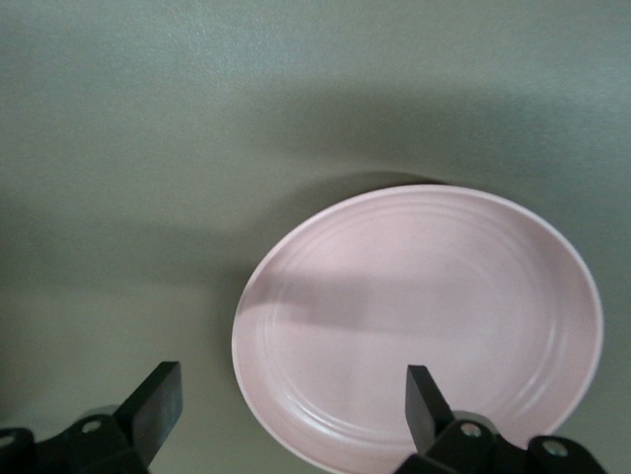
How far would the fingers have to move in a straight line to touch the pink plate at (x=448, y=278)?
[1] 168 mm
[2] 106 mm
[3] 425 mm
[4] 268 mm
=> [2]
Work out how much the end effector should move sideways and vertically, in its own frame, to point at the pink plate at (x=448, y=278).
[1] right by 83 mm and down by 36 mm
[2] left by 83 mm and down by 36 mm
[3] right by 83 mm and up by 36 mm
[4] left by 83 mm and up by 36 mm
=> [3]
